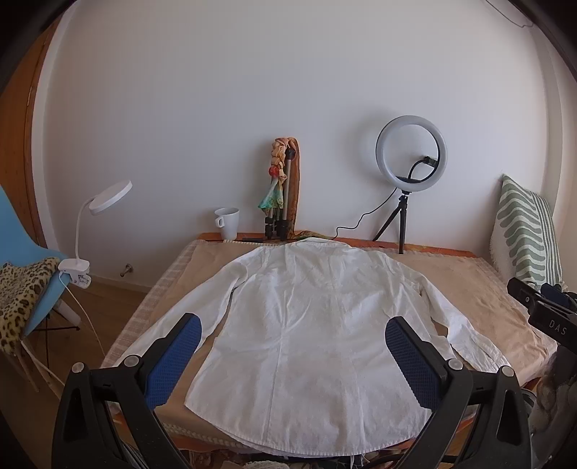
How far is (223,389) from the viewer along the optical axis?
0.885 ft

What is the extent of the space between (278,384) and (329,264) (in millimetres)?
360

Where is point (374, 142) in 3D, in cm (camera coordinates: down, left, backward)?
(-35.4, -27.5, -63.9)

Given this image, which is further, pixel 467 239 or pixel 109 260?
pixel 109 260

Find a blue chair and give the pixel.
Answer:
(32, 260)

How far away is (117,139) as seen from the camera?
619 millimetres

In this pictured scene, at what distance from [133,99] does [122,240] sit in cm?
64.1

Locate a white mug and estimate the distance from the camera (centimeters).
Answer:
[228,222], 69.7 centimeters

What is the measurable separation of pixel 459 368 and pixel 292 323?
14.28 inches

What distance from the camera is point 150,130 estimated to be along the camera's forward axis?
61.8 cm

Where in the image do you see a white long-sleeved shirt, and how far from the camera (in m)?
(307, 318), 0.415 m

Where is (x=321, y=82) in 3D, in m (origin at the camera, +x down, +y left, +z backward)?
(-0.531, -0.097, -0.554)

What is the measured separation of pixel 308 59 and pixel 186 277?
2.470 feet

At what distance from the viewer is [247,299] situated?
44.8 cm

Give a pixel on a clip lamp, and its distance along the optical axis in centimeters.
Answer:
[105,205], 26.6 centimeters

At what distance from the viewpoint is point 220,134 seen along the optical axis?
64.0 centimetres

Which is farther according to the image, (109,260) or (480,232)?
(109,260)

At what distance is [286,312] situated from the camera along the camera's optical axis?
0.423 metres

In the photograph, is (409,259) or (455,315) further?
(409,259)

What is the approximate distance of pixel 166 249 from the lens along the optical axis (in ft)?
2.790

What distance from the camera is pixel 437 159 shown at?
0.575 meters

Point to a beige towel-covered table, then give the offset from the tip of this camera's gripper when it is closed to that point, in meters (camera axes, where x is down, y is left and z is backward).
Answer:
[479,288], offset (0.092, -0.603, -0.379)
